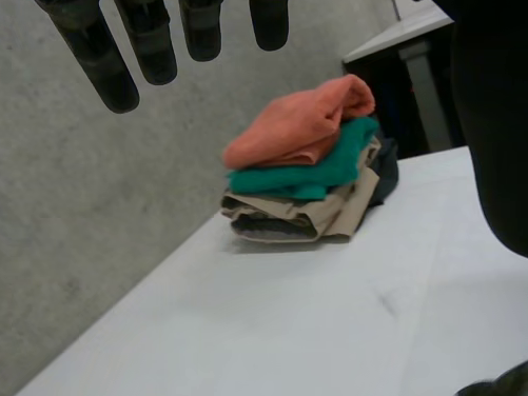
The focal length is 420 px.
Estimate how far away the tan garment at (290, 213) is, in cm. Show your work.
True span ≈ 23.1 cm
Edge pixels: (236, 233), (376, 182)
Span in pixels = √((376 - 236)² + (233 - 182)²) = 149 px
Depth = focal length × true span / span in pixels = 420 × 23.1 / 149 = 65.1 cm
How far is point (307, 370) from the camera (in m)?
0.39
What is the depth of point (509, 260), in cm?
41.0
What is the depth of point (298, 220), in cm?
59.5
